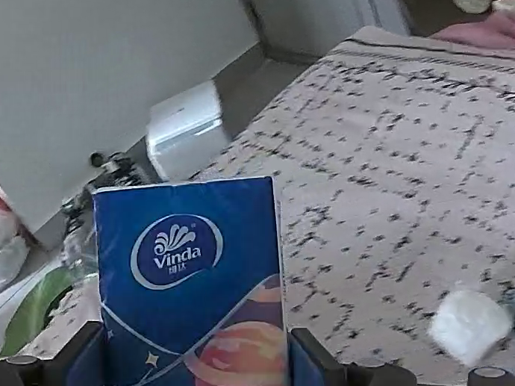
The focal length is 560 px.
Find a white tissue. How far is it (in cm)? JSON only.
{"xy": [469, 325], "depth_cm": 30.3}
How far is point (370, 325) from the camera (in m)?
0.371
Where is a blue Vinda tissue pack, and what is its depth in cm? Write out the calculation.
Location: (187, 257)
Edge pixels: (102, 315), (282, 306)
Size in the image = sqrt((282 - 102)^2 + (315 - 306)^2) = 180 px
Actual size: about 4.2 cm
Depth = focal length * actual size / size in the image = 560 * 4.2 / 180 = 13.1 cm
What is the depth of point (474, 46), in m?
0.541
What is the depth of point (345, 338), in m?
0.375
